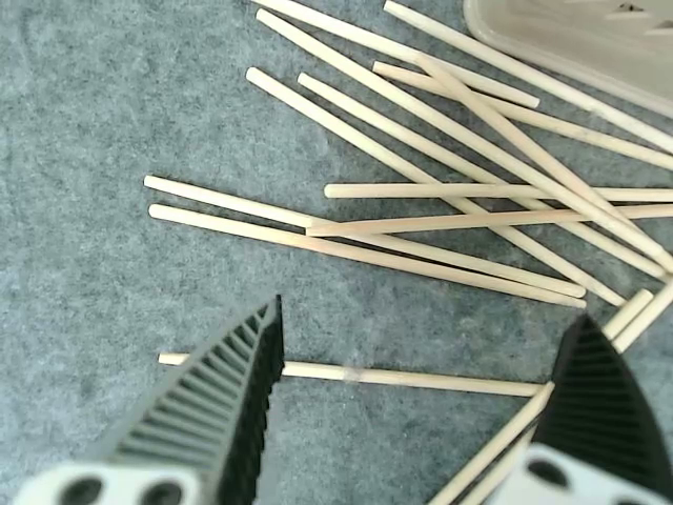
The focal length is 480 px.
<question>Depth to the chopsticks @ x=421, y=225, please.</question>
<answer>7.3 inches</answer>
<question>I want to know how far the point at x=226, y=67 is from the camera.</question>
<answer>7.0 inches</answer>
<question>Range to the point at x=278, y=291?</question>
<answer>7.5 inches</answer>
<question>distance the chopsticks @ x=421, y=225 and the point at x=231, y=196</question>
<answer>2.9 inches</answer>
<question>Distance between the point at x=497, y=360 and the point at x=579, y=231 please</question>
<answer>2.4 inches</answer>
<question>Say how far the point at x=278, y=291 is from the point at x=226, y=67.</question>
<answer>3.4 inches</answer>
